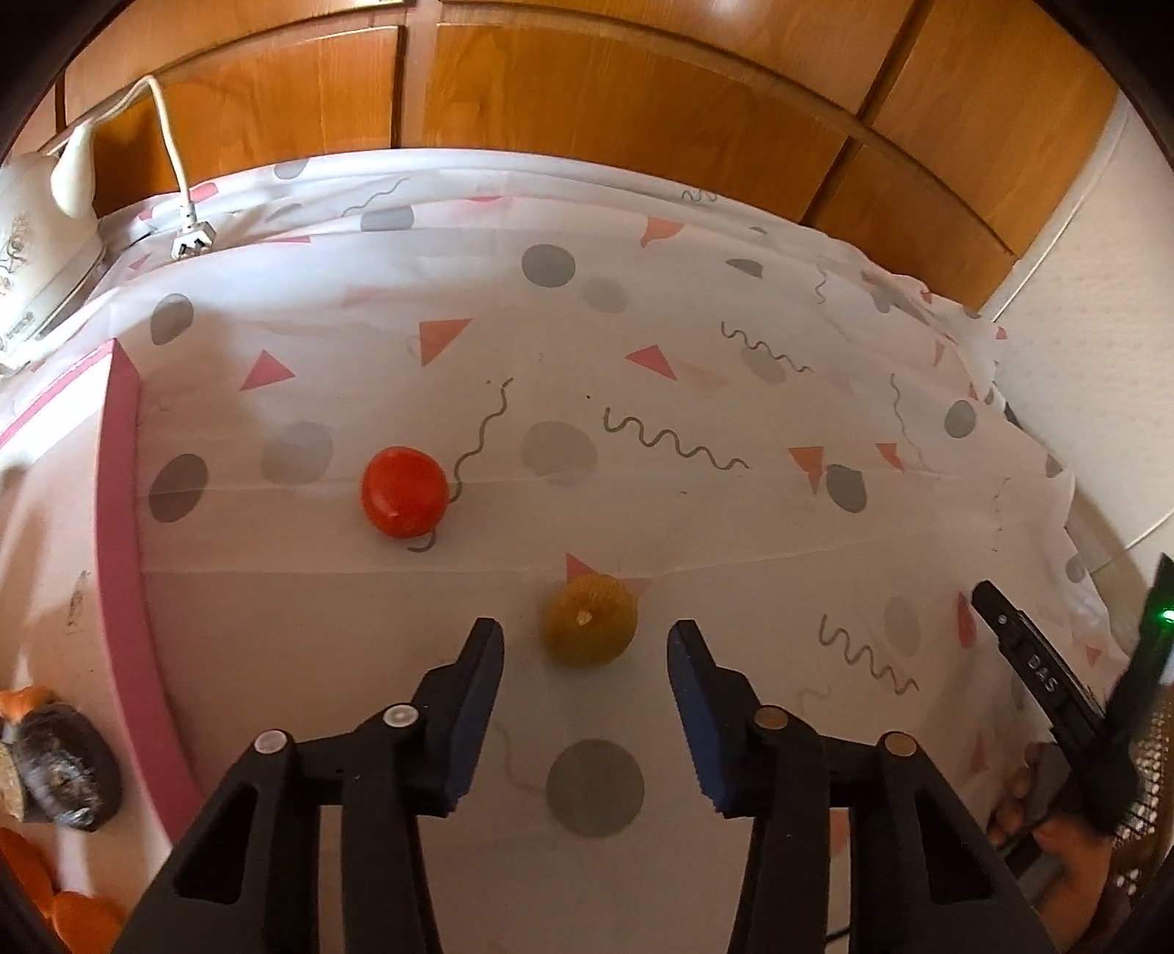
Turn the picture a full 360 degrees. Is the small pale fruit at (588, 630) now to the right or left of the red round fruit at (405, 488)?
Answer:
right
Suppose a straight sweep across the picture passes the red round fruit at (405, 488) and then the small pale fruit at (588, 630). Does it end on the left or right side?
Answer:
right
